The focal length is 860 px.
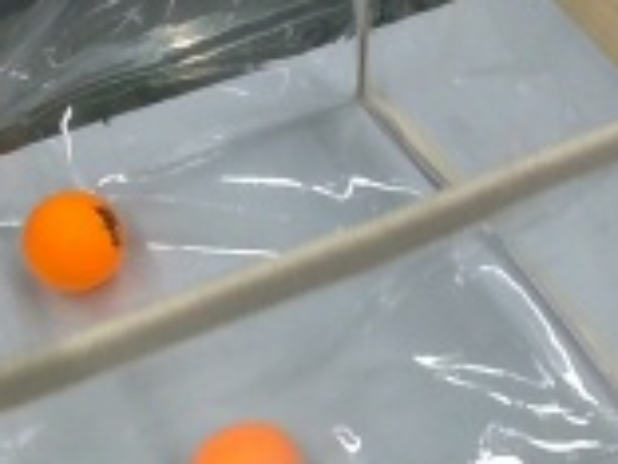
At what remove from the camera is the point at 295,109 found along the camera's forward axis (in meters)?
0.414

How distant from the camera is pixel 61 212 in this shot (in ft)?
1.136

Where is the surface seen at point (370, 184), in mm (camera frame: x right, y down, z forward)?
(27, -21, 391)

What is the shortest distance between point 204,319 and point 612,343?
26.9cm

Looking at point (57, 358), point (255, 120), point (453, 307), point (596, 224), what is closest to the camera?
point (57, 358)

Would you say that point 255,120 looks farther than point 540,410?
Yes

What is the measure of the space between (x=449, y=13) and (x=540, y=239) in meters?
0.147

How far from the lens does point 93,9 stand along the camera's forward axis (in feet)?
0.987

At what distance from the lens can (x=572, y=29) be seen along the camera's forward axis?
1.492 ft

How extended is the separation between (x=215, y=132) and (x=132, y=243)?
69 millimetres

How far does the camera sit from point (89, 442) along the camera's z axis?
321 millimetres

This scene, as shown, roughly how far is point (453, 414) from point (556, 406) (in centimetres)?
4.0

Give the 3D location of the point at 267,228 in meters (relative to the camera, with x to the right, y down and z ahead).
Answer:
(-0.018, -0.002, 0.375)

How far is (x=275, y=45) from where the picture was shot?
1.318 ft

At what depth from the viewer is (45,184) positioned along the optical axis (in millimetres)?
383

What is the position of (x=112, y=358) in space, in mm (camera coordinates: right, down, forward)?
(-26, 17, 112)

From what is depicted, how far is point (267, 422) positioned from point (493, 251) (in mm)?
124

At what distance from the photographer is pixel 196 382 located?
0.336 metres

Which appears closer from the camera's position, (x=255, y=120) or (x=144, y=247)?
(x=144, y=247)

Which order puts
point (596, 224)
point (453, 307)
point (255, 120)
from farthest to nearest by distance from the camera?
point (255, 120) > point (596, 224) > point (453, 307)

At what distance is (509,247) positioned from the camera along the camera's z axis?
0.372 meters

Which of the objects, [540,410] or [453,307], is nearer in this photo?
[540,410]

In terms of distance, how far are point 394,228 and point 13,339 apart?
26.1 centimetres
